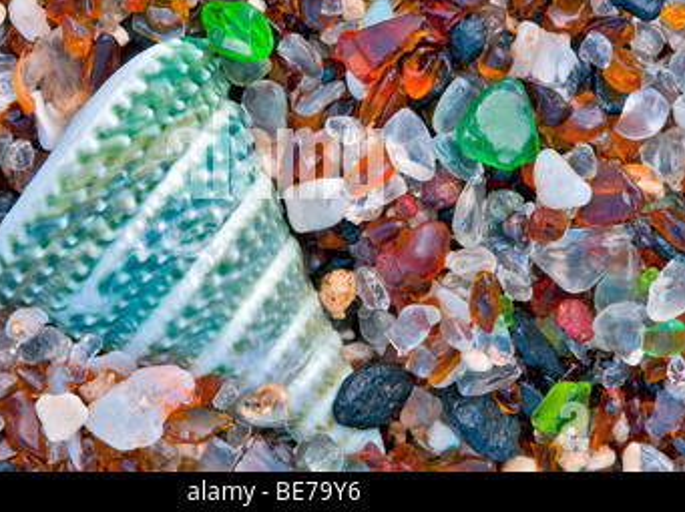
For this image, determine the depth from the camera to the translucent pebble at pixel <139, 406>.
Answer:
I'd say 12.7 cm.
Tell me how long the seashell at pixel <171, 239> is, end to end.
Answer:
I'd guess 3.9 cm.
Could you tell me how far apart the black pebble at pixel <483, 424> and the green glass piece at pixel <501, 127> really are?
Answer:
Somewhere around 2.8 cm.
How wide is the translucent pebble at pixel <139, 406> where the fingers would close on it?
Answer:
Just about 0.6 cm.
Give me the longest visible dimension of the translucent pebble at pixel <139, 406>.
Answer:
It's 1.0 cm long.
